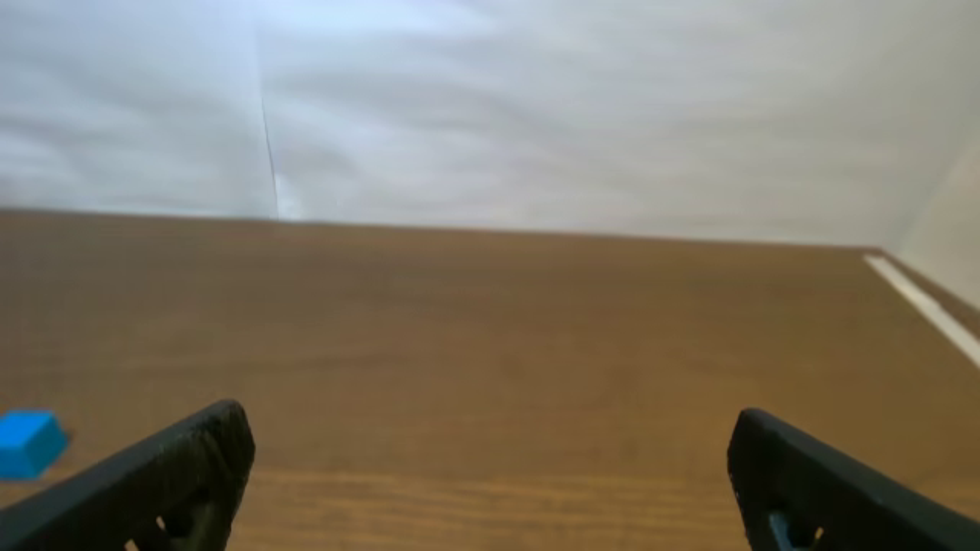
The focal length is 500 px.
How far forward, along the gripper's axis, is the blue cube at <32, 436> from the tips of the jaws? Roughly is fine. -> In the pointing direction, the distance still to close between the jaws and the blue cube at <32, 436> is 0.13 meters.
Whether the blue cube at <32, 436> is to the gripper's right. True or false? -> false
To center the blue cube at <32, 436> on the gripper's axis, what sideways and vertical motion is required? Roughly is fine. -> The alignment correction needed for the blue cube at <32, 436> in gripper coordinates is 0.27 meters to the left and 0.14 meters down.
